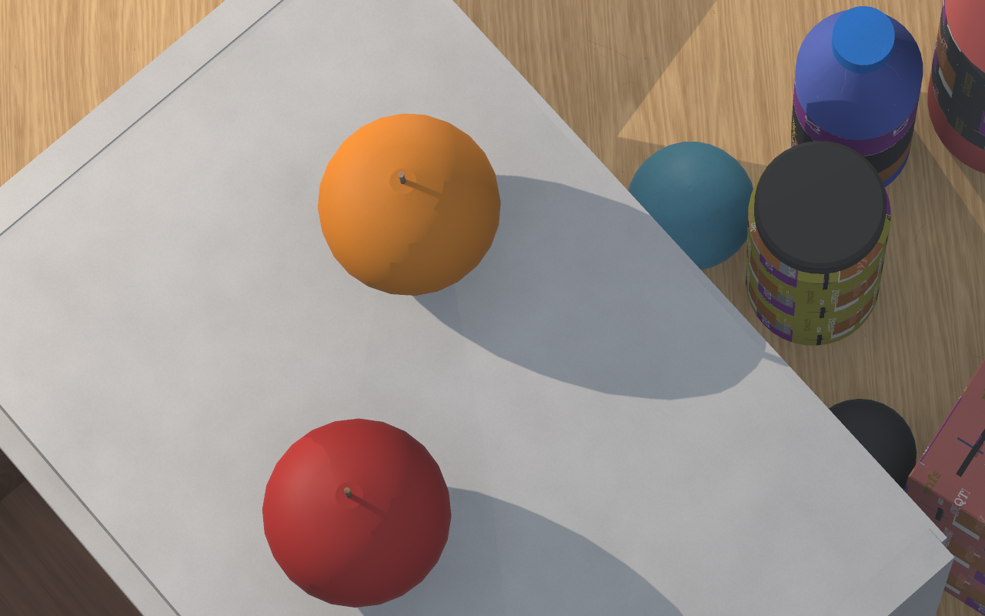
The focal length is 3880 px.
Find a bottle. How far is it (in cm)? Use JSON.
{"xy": [859, 87], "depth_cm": 189.0}
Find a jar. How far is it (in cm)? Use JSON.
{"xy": [816, 242], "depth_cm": 186.5}
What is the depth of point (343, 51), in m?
1.751
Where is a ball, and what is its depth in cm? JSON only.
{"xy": [696, 199], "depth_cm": 196.3}
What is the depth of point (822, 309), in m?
1.931
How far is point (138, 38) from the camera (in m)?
2.071
